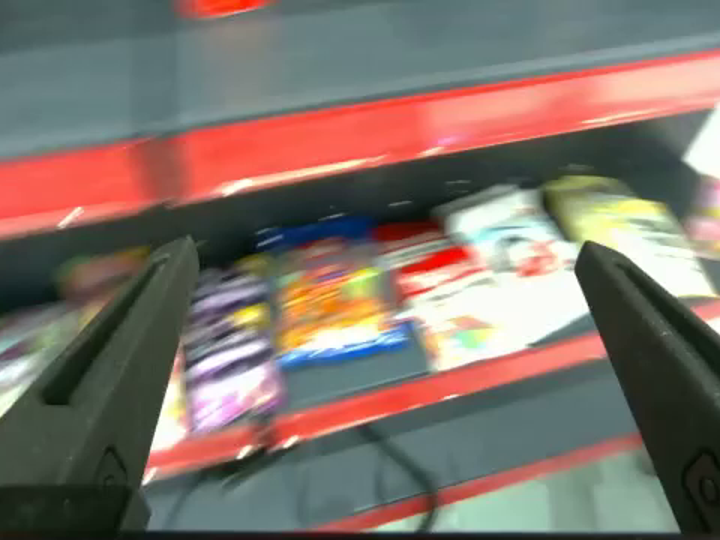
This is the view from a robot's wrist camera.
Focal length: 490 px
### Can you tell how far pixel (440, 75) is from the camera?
approximately 323 millimetres

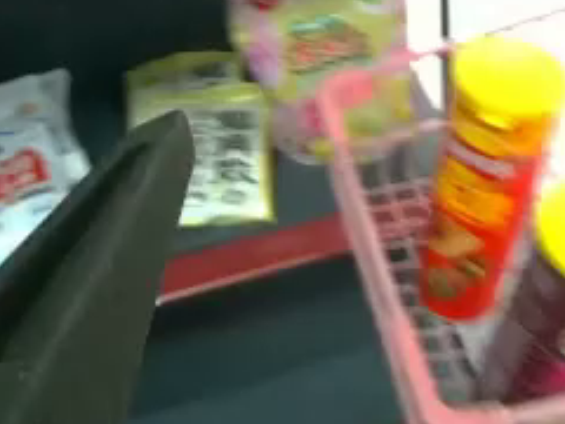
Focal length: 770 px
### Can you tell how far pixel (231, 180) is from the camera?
approximately 794 millimetres

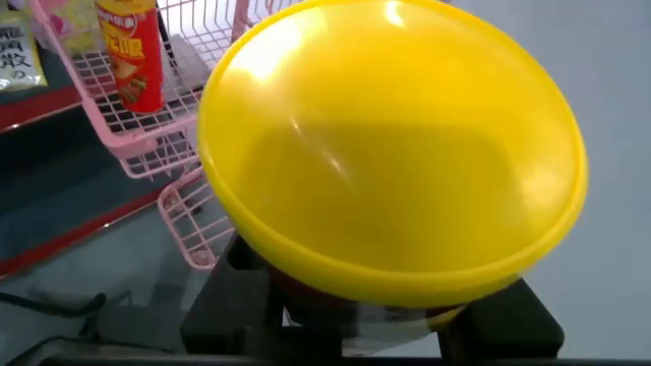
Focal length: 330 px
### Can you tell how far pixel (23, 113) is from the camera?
approximately 622 millimetres

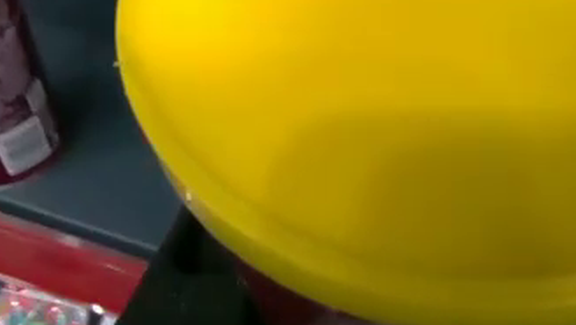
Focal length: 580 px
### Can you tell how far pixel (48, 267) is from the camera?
approximately 312 millimetres

